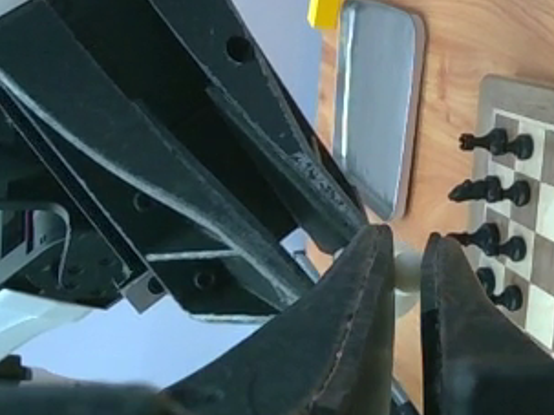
**How far back from the lens is the surface at [445, 50] in cm? Just the number.**
60.2

**how far is the surface at [534, 328] from the surface at [39, 77] in real life
Report lengths in cm. Just the number.**
33.1

**Estimate how far from the lens the surface at [163, 53] is. Report lengths in cm. Just the number.**
22.9

**Which of the two, the surface at [534, 328] or the surface at [117, 148], is further from the camera?**
surface at [534, 328]

**I want to know how far the surface at [163, 53] is from the surface at [445, 50]. Report lengths in cm. Just the number.**
41.5

